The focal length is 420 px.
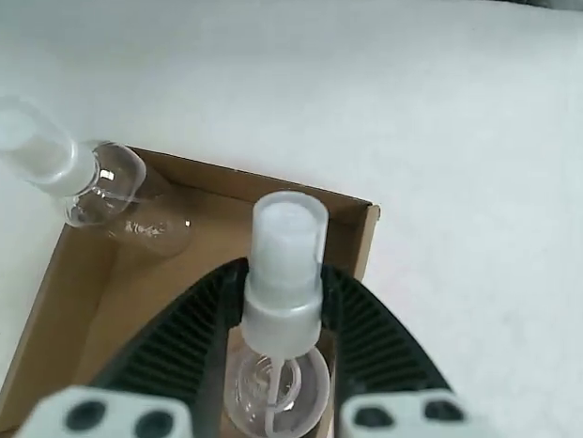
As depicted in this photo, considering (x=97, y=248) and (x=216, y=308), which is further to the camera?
(x=97, y=248)

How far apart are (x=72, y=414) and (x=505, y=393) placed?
0.227m

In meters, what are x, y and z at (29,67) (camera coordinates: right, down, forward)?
(-0.186, -0.108, 0.303)

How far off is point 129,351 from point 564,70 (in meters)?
0.294

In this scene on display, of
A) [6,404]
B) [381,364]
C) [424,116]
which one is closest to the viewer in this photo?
[381,364]

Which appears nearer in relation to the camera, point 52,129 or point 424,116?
point 52,129

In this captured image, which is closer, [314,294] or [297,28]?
[314,294]

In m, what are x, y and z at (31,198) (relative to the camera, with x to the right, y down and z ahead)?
(-0.171, -0.013, 0.282)

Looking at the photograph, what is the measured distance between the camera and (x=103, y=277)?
26.0 centimetres

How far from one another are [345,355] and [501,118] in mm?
224

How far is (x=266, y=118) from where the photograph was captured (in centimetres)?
27.6

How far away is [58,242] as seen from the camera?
217 millimetres

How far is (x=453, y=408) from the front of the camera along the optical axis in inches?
3.03

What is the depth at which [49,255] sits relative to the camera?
0.896 feet

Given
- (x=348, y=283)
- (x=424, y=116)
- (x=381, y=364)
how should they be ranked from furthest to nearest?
(x=424, y=116)
(x=348, y=283)
(x=381, y=364)

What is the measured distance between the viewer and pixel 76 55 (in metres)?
0.302

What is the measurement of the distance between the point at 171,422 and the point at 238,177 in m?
0.165

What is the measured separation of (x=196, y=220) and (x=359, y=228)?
4.09 inches

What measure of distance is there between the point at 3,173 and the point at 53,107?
55 mm

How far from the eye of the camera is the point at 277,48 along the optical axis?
0.937 feet

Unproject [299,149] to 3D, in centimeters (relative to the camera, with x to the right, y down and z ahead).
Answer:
(0.5, -4.4, 27.0)

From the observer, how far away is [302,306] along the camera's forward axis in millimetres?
125

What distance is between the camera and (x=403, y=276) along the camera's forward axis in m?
0.247
